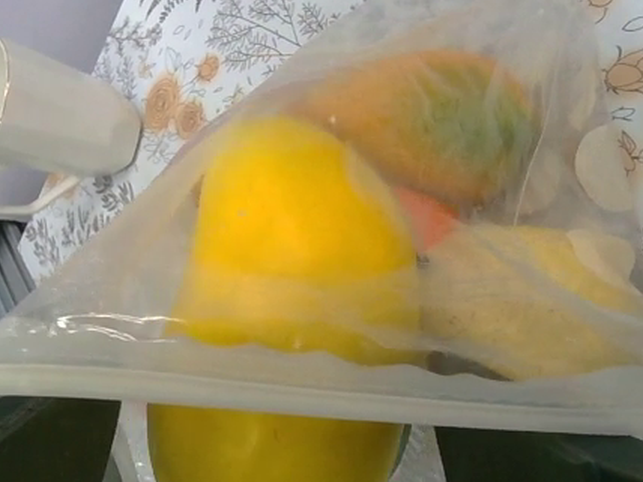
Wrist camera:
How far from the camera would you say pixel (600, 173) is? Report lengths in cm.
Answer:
Approx. 24.6 cm.
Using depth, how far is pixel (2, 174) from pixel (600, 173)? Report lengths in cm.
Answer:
Approx. 53.6 cm.
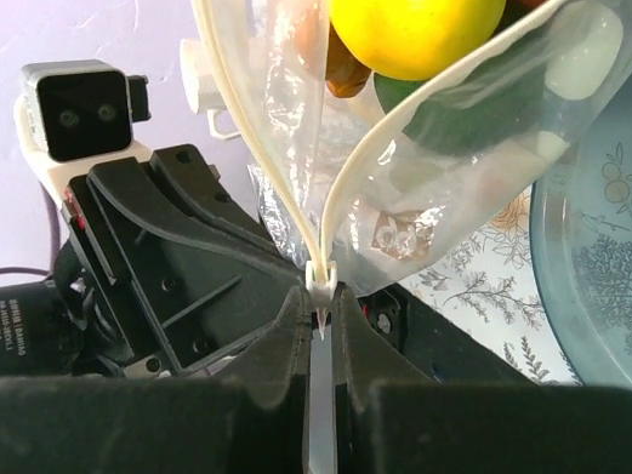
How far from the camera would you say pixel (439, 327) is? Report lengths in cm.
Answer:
Approx. 39.9 cm.
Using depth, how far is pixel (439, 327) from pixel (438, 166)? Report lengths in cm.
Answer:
Approx. 27.8 cm.
